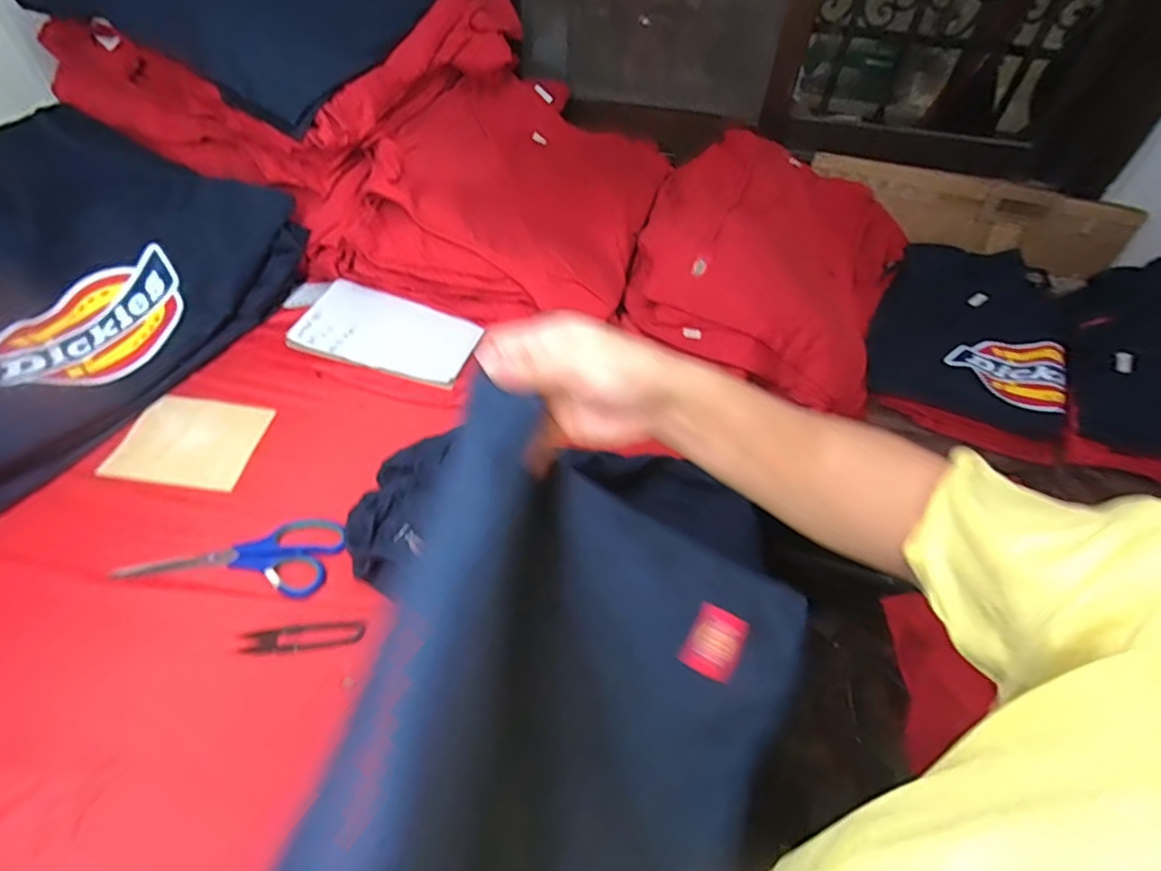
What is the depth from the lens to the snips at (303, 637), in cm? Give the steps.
Edges: (240, 643), (366, 632)
True size across the view ≈ 10.5 cm
Size in the image = √((366 - 240)² + (643 - 632)²) = 126 px
Focal length ≈ 580 px
Distance = focal length × true size / size in the image = 580 × 10.5 / 126 = 48.3 cm
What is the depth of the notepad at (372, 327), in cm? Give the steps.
Edges: (307, 309), (467, 360)
True size across the view ≈ 20.8 cm
Size in the image = √((467 - 307)² + (360 - 309)²) = 168 px
Distance = focal length × true size / size in the image = 580 × 20.8 / 168 = 71.8 cm
